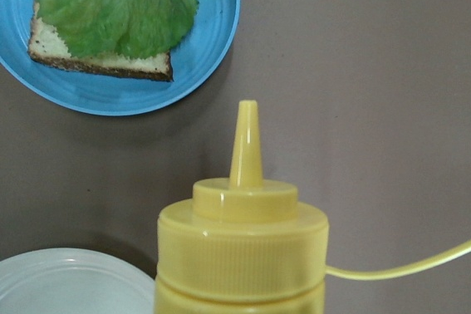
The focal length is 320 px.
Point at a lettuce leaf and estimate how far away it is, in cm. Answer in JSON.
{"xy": [135, 20], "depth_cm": 24.6}
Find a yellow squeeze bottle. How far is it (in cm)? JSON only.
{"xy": [241, 285], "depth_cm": 8.5}
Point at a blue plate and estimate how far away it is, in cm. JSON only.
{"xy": [100, 95], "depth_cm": 26.2}
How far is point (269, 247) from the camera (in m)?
0.09
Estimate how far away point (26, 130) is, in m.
0.26
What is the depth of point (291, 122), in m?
0.29
